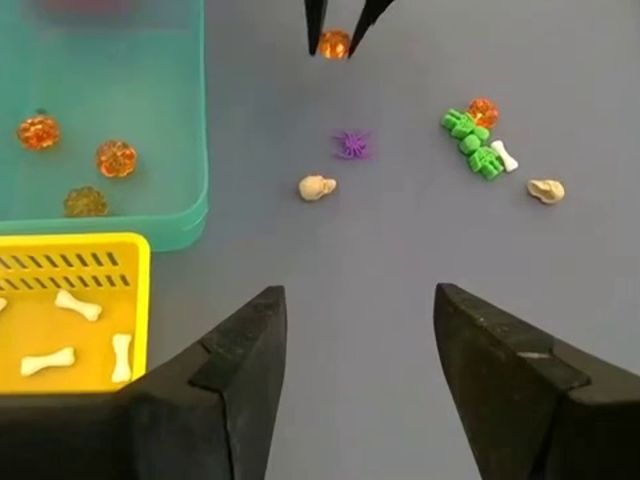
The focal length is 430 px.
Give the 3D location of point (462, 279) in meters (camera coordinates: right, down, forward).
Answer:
(0.092, 0.025, 0.281)

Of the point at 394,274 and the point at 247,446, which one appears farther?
the point at 394,274

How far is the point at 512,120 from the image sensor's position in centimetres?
33.6

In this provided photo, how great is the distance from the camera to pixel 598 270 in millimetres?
299

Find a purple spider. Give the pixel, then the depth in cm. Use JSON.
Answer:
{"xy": [354, 144], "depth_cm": 30.1}

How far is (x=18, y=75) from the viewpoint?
278mm

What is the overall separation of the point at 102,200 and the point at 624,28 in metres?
0.467

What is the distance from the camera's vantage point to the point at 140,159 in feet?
0.913

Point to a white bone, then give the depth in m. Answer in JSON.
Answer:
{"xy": [504, 152], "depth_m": 0.316}

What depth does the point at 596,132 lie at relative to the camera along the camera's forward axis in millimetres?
344

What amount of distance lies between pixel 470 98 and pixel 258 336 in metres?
0.318

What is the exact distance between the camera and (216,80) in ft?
1.015

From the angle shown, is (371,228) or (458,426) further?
(371,228)

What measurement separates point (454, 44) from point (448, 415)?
0.286 m

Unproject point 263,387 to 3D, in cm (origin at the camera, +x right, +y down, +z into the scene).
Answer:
(-1.0, 2.6, 7.7)

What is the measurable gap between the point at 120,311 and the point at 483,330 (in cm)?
21.4

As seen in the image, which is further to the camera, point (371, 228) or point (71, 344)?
point (371, 228)

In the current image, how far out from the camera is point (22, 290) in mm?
231

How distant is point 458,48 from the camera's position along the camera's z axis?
355mm
